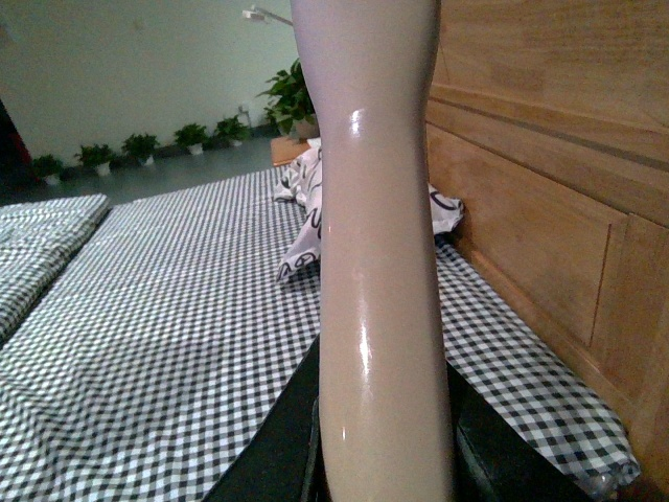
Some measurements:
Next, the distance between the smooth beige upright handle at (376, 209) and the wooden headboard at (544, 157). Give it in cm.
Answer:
53.9
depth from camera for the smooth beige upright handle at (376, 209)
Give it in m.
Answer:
0.084
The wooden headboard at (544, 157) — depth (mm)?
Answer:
538
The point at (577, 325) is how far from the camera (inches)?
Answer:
21.4
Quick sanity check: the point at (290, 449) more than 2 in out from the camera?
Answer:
Yes.
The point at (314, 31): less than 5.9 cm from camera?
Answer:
No.
